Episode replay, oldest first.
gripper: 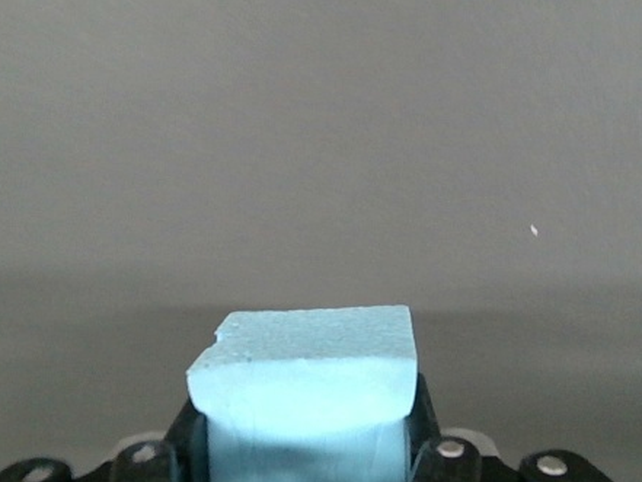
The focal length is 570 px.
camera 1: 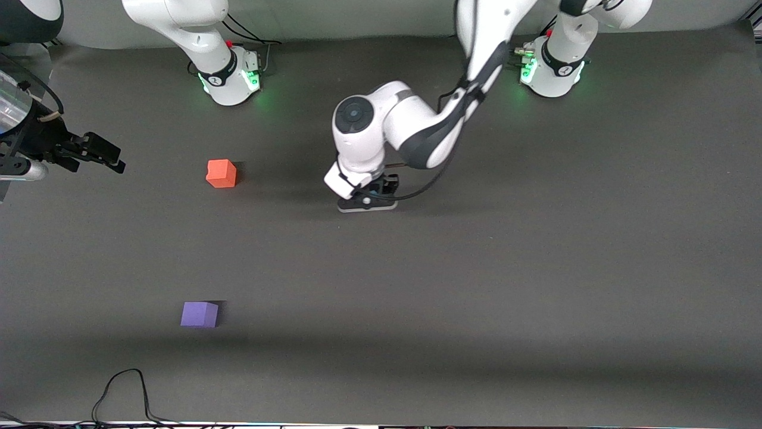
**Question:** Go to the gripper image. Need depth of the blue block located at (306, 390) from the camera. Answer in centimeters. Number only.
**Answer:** 13.2

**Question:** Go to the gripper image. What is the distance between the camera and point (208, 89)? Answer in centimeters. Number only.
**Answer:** 28.1

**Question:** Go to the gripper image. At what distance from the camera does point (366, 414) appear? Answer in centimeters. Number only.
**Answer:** 13.2

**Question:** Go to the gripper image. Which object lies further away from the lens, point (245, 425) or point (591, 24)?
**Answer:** point (591, 24)

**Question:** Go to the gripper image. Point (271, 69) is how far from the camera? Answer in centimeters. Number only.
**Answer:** 27.7

